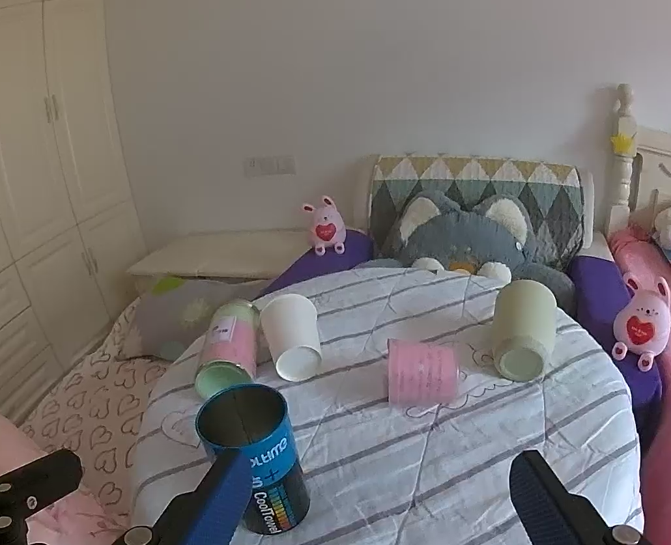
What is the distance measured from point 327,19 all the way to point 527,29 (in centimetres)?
67.4

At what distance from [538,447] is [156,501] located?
1.165 feet

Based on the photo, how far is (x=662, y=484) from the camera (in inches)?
16.75

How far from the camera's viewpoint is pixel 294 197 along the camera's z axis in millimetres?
1626

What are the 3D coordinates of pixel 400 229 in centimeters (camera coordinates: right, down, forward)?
(18.3, -12.6, 114.9)

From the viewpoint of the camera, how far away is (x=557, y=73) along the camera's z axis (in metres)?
1.01

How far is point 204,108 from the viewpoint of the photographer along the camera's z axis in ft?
5.28

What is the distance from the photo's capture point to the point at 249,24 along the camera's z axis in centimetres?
136.7

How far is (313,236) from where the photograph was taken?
114.9 centimetres

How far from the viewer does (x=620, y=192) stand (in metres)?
1.03

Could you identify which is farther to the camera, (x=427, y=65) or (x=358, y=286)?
(x=427, y=65)

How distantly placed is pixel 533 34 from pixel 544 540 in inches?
53.52

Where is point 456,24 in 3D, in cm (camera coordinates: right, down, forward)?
(35.3, -83.0, 108.8)

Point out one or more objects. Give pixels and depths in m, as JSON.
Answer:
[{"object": "white cup", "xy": [292, 338], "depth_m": 0.427}, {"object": "sage green cup", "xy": [524, 332], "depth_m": 0.369}, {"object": "striped white cloth", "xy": [439, 511], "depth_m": 0.258}, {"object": "pink cup", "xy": [423, 372], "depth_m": 0.353}]

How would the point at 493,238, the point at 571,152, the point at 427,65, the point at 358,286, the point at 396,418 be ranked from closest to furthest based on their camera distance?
the point at 396,418 → the point at 358,286 → the point at 493,238 → the point at 571,152 → the point at 427,65

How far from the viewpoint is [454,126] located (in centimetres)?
124.3

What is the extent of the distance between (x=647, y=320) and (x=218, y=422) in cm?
67.7

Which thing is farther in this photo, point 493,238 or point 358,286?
point 493,238
